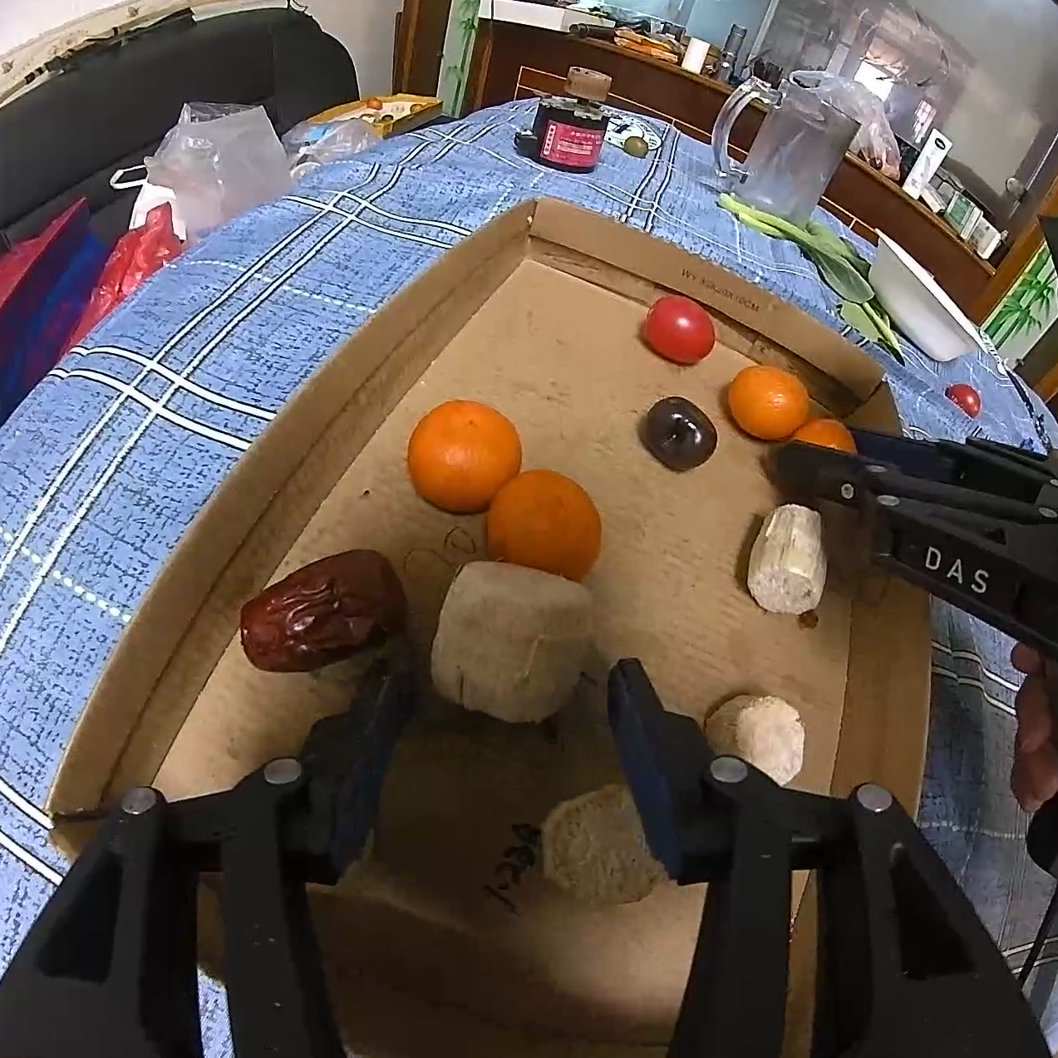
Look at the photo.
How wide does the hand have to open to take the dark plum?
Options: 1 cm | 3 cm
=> 3 cm
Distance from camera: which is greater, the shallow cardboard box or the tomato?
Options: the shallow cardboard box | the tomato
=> the tomato
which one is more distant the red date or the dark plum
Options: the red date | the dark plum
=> the dark plum
